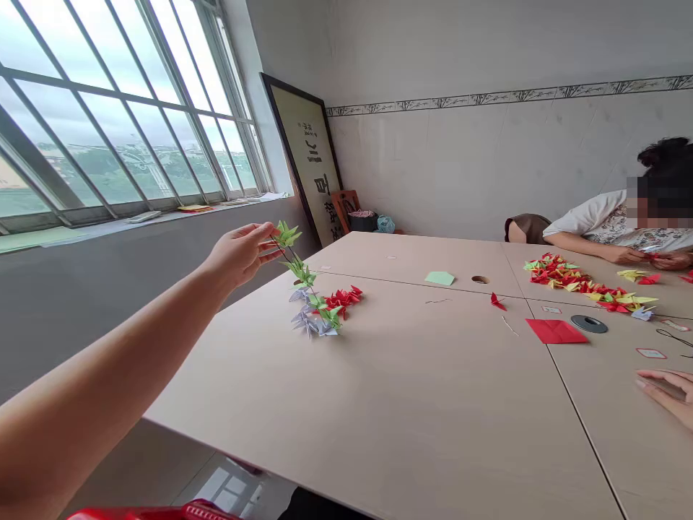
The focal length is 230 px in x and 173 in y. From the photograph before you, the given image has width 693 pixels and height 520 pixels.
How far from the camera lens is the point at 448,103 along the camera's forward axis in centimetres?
154.7

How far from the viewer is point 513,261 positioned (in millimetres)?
762

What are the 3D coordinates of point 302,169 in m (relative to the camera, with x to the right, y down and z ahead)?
(-0.305, -0.871, 1.719)

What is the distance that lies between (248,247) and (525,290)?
69.4cm

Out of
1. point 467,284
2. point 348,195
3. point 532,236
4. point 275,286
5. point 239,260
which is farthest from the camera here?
point 348,195

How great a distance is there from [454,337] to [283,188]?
182.6 centimetres

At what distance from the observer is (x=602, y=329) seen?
1.360 ft

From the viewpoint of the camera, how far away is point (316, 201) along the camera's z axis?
6.348ft

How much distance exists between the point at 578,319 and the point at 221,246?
2.404 feet

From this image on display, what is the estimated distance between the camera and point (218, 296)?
299 mm

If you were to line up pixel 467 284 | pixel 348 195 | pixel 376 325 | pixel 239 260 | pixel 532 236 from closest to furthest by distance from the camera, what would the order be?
1. pixel 239 260
2. pixel 376 325
3. pixel 467 284
4. pixel 532 236
5. pixel 348 195

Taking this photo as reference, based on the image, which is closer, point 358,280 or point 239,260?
point 239,260

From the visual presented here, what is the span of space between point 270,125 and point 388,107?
2.962 ft

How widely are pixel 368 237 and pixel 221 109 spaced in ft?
4.267

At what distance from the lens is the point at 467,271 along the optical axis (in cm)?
69.9

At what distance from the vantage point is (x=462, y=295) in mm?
571

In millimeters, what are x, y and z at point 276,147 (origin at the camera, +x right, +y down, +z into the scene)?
(-448, -979, 1594)

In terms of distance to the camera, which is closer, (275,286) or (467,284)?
(467,284)

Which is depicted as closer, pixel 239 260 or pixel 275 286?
pixel 239 260

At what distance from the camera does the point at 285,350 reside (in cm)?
46.2

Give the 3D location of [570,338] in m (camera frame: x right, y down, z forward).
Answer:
(0.456, 0.212, 0.395)

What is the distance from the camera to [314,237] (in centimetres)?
197.2

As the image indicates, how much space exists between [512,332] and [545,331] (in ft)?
0.231
